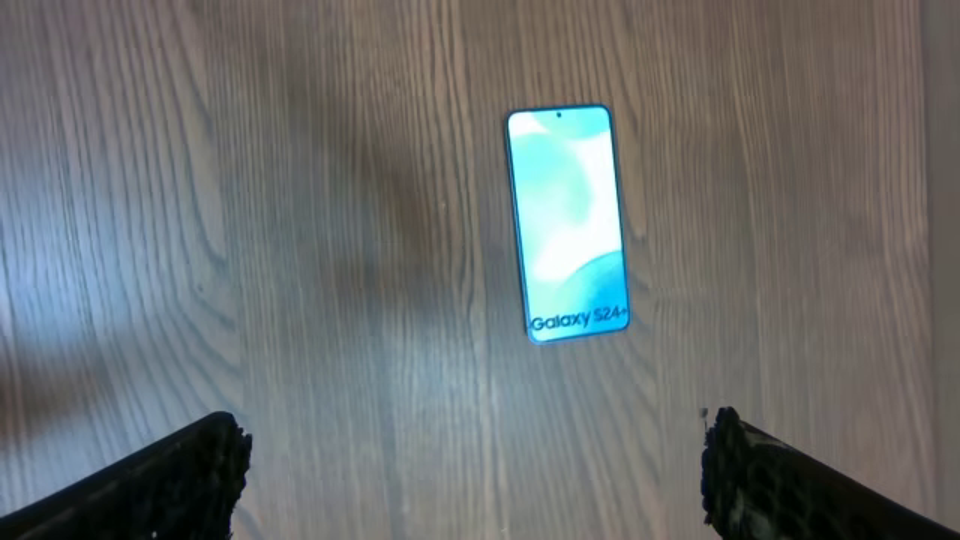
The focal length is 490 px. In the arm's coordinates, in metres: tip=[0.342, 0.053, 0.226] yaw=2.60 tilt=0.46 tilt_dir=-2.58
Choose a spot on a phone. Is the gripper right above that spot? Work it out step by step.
Phone: pixel (561, 152)
Spot straight below the gripper: (403, 305)
Offset right in the image ~ 0.104 m
Offset up in the image ~ 0.104 m
Image right, in the arm's axes = (cos(yaw), sin(yaw)) = (cos(2.60), sin(2.60)) = (-0.857, 0.516)
Image up, in the arm's axes = (-sin(yaw), cos(yaw)) = (-0.516, -0.857)
Move = offset right * image right + offset up * image up = 0.104 * (-0.857, 0.516) + 0.104 * (-0.516, -0.857) = (-0.143, -0.035) m
Target = tip + move = (0.342, 0.053) + (-0.143, -0.035) = (0.199, 0.018) m
Length of the move = sqrt((-0.143)**2 + (-0.035)**2) = 0.147 m
Lined up (within 0.02 m)? 0.147 >= 0.02, so no
